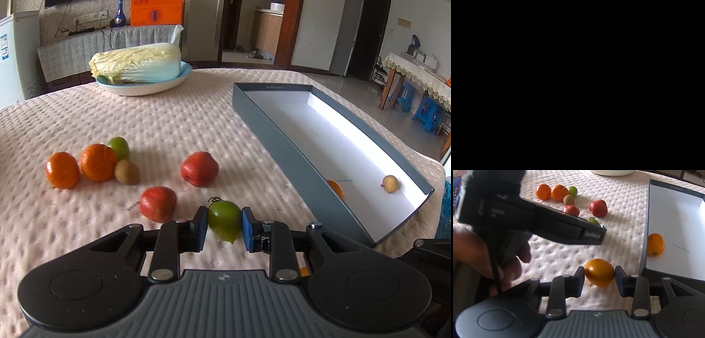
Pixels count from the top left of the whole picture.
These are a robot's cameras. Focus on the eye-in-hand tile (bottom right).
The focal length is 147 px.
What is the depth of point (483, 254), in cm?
7.9
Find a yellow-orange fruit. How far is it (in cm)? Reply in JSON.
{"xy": [599, 272], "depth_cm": 12.7}
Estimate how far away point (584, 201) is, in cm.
32.4
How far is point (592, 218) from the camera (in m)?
0.233
